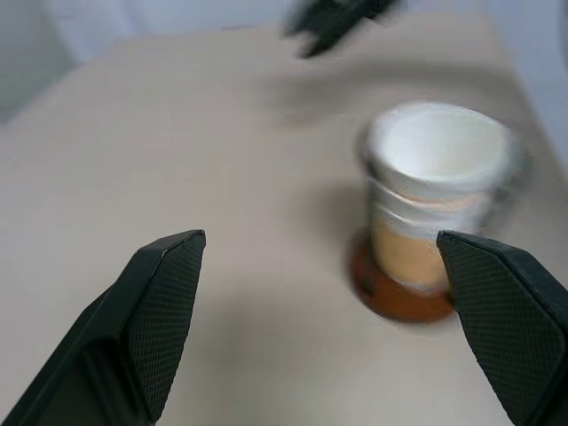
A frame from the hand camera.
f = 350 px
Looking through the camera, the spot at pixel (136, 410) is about 2.5 inches away.
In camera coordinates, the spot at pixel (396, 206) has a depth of 7.7 inches.
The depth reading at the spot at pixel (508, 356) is 2.8 inches.
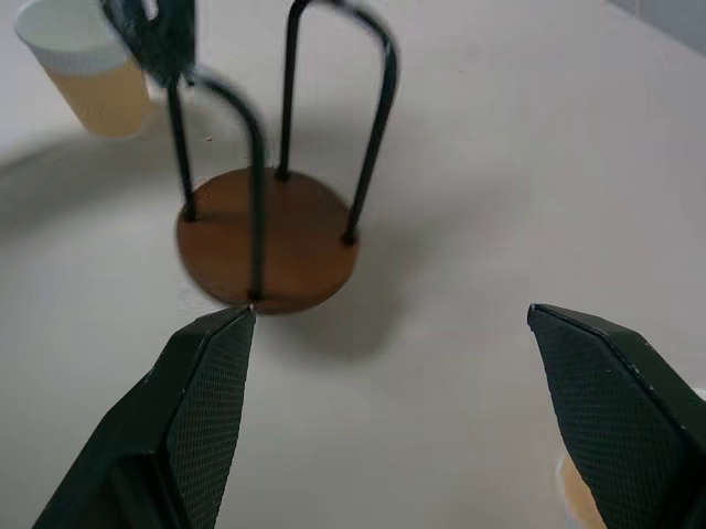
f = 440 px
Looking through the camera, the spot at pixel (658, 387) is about 2.6 inches away.
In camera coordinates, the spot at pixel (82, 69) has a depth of 11.4 inches.
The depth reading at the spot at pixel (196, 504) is 2.6 inches.
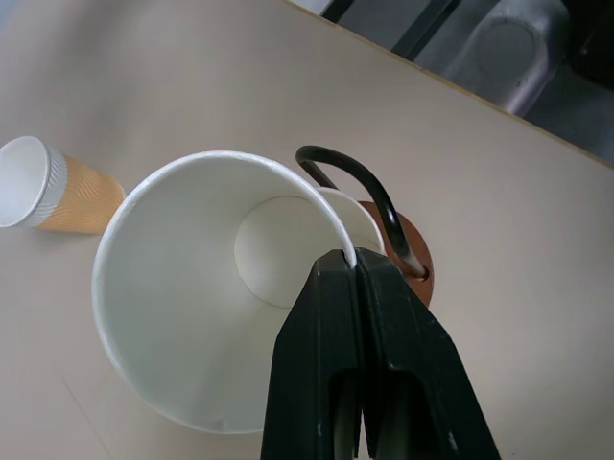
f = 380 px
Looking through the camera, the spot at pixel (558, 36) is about 13.8 inches away.
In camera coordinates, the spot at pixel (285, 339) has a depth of 2.6 inches.
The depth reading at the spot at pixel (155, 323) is 4.4 inches.
